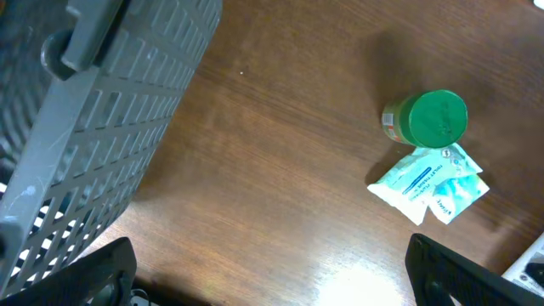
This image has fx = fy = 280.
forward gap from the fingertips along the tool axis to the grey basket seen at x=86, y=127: 8.6 centimetres
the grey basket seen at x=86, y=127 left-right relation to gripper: left
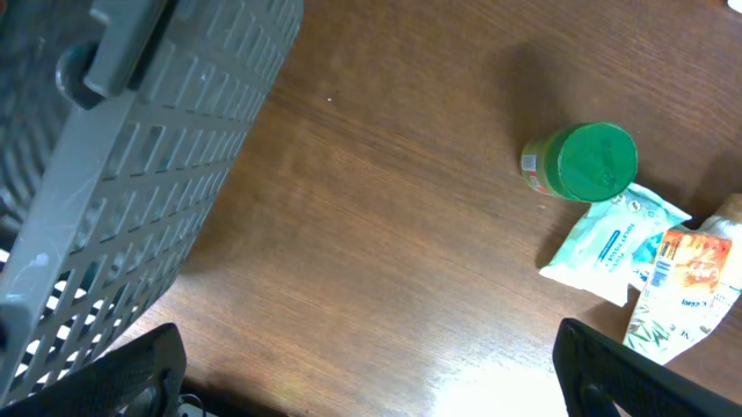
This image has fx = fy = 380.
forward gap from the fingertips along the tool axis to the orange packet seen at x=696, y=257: 22.0 centimetres
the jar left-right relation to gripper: right
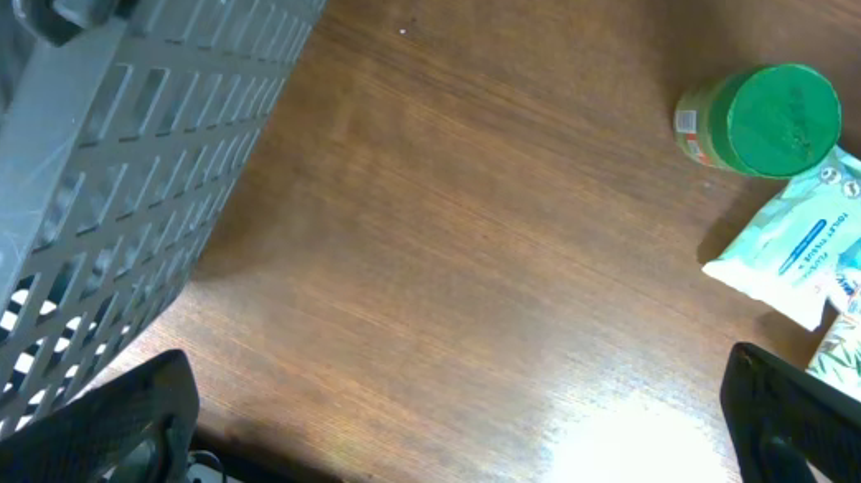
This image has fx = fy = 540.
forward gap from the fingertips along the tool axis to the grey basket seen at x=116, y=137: 8.8 centimetres
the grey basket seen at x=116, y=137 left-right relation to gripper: left
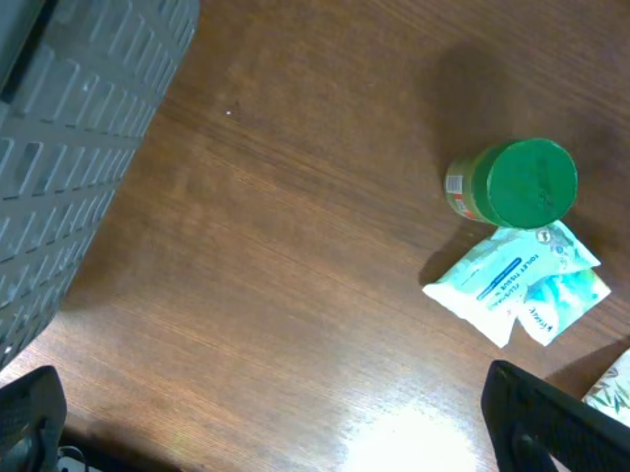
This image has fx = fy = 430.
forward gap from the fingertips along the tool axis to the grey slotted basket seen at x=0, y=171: 8.9 centimetres
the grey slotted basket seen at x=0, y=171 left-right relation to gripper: left
